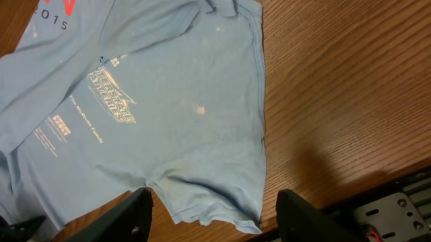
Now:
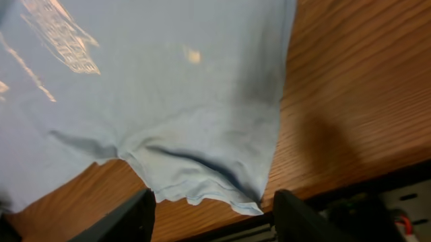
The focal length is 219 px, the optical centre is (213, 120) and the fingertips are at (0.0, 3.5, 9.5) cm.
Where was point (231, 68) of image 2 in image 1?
[226, 117]
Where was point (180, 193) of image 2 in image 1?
[194, 215]
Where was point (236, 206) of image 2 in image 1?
[239, 226]
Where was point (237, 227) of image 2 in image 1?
out of view
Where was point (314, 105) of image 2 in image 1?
[290, 141]
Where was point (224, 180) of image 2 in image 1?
[227, 202]
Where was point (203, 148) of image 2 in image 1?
[211, 176]
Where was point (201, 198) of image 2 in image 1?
[211, 219]
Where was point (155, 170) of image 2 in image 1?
[174, 195]
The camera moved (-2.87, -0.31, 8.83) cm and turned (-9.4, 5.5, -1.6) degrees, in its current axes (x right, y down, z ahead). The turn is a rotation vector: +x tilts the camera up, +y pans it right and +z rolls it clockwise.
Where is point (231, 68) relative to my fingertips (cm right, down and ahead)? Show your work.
Match in image 1: (226, 117)
Lens distortion: small
With the camera's turn undone = (226, 117) rotated by (9.4, -5.5, 1.6) degrees = (206, 81)
Parallax in x = 206 - 231 = -25 px
Pixels from centre = 206 - 213 = -7 px
Depth = (focal length · move right - pixels from centre · move ahead) / parallax = (219 · (-2.87) - (-7) · 8.83) / (-25) = (-628.53 - (-61.81)) / (-25) = -566.72 / (-25) = 22.7 cm
Right of the camera = (x - centre x) · depth / focal length = (231 - 213) · 22.7 / 219 = 1.9 cm
Down from the camera = (y - centre y) · depth / focal length = (68 - 120) · 22.7 / 219 = -5.4 cm
Offset = (right, down, depth) - fingertips = (1.9, -5.4, 22.7) - (0.0, 3.5, 9.5) = (1.9, -8.9, 13.2) cm
Would closing now pinch that exact spot? no
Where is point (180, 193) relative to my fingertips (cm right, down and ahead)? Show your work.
Match in image 1: (194, 215)
Lens distortion: small
With the camera's turn undone = (194, 215) rotated by (9.4, -5.5, 1.6) degrees = (172, 175)
Parallax in y = 175 - 193 = -18 px
Pixels from centre = 175 - 120 = 55 px
Depth = (focal length · move down - pixels from centre · move ahead) / parallax = (219 · (-0.31) - 55 · 8.83) / (-18) = (-67.89 - 485.65) / (-18) = -553.54 / (-18) = 30.8 cm
Right of the camera = (x - centre x) · depth / focal length = (180 - 213) · 30.8 / 219 = -4.6 cm
Down from the camera = (y - centre y) · depth / focal length = (193 - 120) · 30.8 / 219 = 10.3 cm
Offset = (right, down, depth) - fingertips = (-4.6, 10.3, 30.8) - (0.0, 3.5, 9.5) = (-4.6, 6.8, 21.3) cm
Would closing now pinch that exact spot? no
